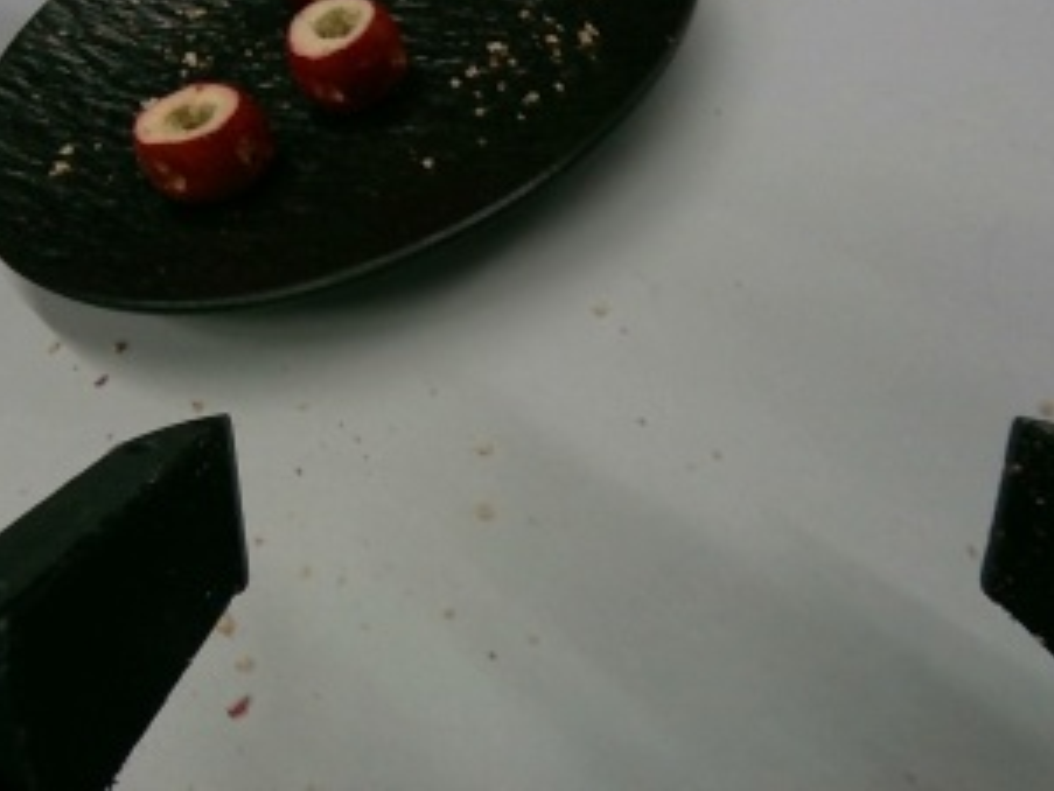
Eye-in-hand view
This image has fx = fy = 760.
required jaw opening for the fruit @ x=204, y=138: 32 millimeters.
